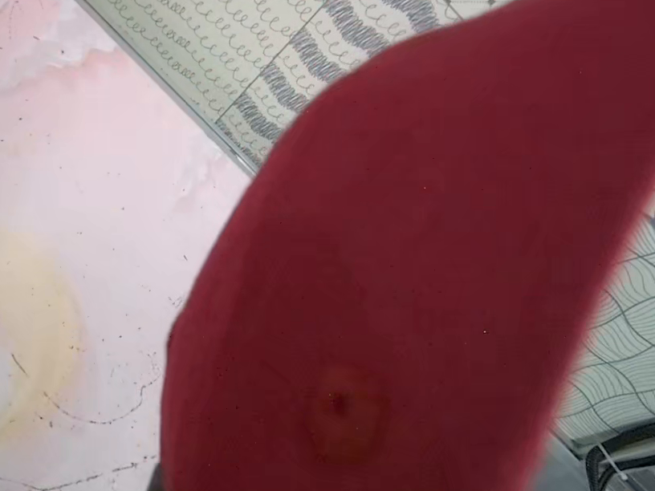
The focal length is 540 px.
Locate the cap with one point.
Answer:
(401, 259)

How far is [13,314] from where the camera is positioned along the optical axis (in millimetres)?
351

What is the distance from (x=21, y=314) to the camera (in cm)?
35.5

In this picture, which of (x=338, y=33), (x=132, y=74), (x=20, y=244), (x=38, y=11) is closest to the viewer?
(x=20, y=244)

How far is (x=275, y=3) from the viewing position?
0.611 m

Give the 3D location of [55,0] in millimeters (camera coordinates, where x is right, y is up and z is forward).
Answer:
(-297, 253, 525)

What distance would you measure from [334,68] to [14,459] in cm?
50.1

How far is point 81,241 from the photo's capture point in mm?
420

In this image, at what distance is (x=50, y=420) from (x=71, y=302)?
0.277ft

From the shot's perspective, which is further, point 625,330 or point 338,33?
point 625,330

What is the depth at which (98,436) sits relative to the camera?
1.194 feet

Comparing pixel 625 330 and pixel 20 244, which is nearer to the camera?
pixel 20 244

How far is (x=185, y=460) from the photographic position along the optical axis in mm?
72

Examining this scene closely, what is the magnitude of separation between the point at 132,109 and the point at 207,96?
17.3 cm

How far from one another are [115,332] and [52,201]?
0.116m

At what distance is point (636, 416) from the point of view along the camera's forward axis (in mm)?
856

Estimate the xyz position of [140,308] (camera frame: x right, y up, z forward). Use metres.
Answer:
(-0.158, -0.049, 0.436)

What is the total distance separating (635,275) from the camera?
28.91 inches
